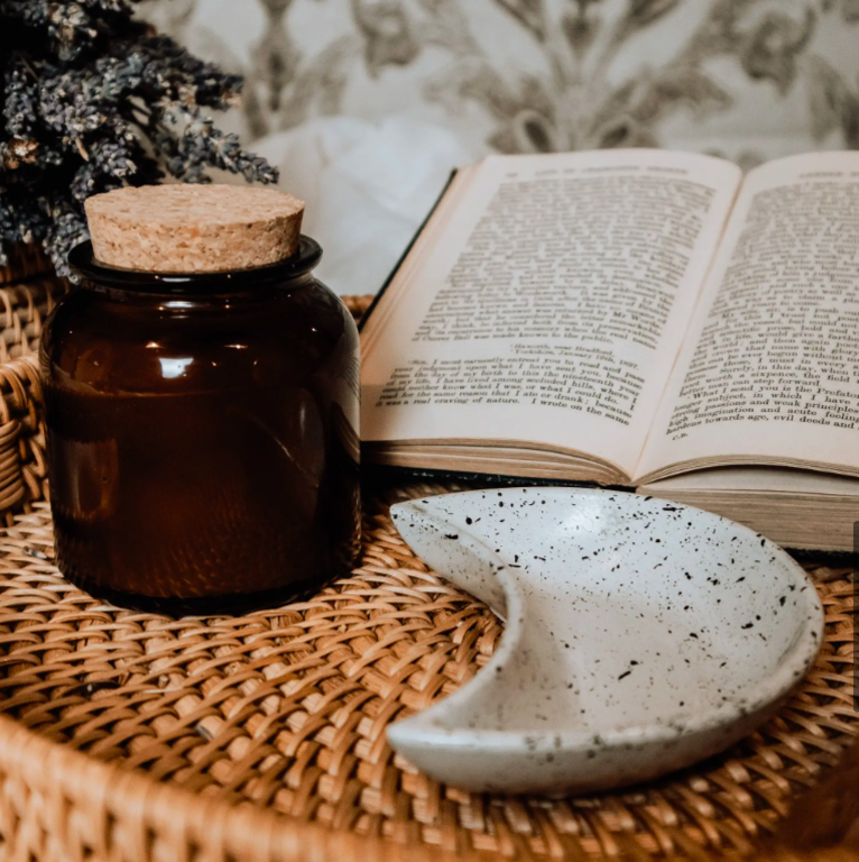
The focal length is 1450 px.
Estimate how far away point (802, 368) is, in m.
0.462
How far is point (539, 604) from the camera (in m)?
0.405
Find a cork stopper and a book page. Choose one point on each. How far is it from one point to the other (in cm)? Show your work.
Cork stopper: at (194, 227), depth ~ 36.9 cm
Book page: at (550, 302), depth ~ 51.1 cm
Difference across the image ~ 10.2 cm
Depth difference = 51.1 - 36.9 = 14.2 cm
Distance = sqrt(difference across the image**2 + depth difference**2) = sqrt(10.2**2 + 14.2**2) = 17.5 cm
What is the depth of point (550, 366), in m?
0.486
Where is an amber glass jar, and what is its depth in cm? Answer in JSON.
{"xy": [202, 436], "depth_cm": 37.6}
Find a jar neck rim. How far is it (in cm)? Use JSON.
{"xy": [194, 280], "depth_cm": 37.0}
